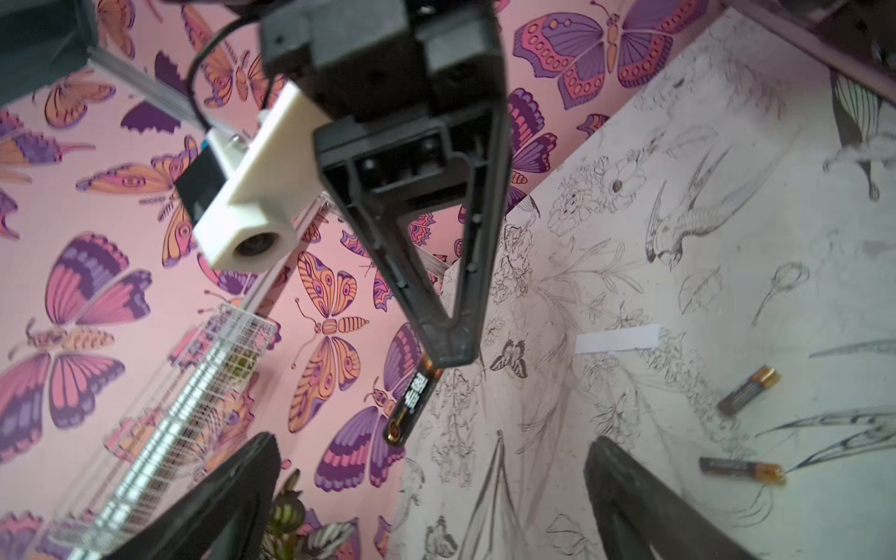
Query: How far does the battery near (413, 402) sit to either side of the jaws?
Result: 0.007 meters to the left, more or less.
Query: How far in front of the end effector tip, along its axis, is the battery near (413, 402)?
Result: 0.019 meters ahead.
